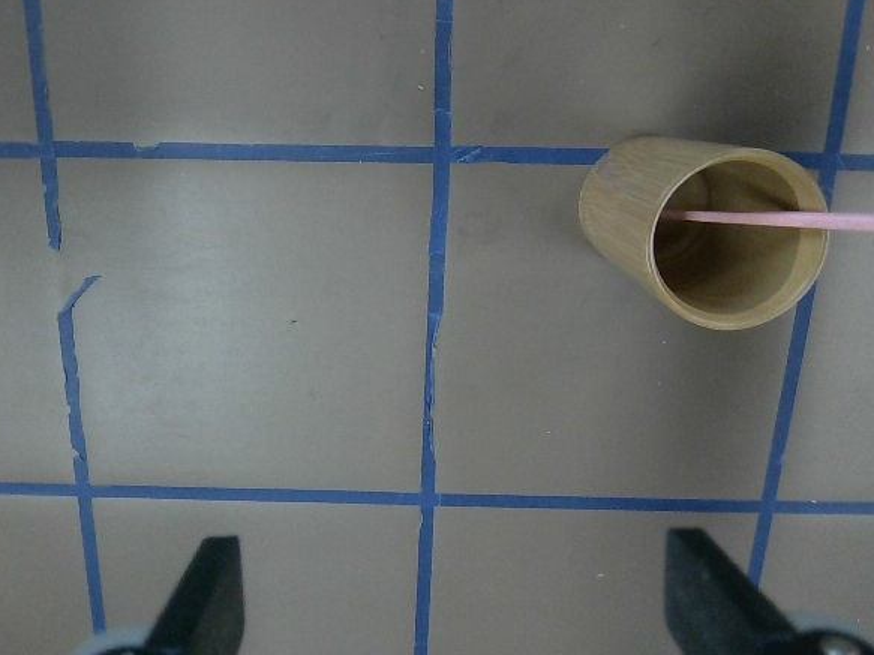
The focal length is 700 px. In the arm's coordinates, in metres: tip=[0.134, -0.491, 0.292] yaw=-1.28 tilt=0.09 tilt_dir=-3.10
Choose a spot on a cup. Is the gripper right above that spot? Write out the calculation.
Cup: pixel (721, 276)
Spot straight below the gripper: (426, 292)
Error right in the image ≈ 0.154 m
Error up in the image ≈ 0.021 m
Image right, in the arm's axes = (cos(yaw), sin(yaw)) = (cos(-1.28), sin(-1.28)) = (0.287, -0.958)
Image up, in the arm's axes = (-sin(yaw), cos(yaw)) = (0.958, 0.287)
Move = error right × image right + error up × image up = 0.154 × (0.287, -0.958) + 0.021 × (0.958, 0.287) = (0.064, -0.142) m
Target = tip + move = (0.134, -0.491) + (0.064, -0.142) = (0.198, -0.633) m
Length of the move = √(0.064² + (-0.142)²) = 0.156 m
Lined up (within 0.02 m)? 0.156 ≥ 0.02, so no
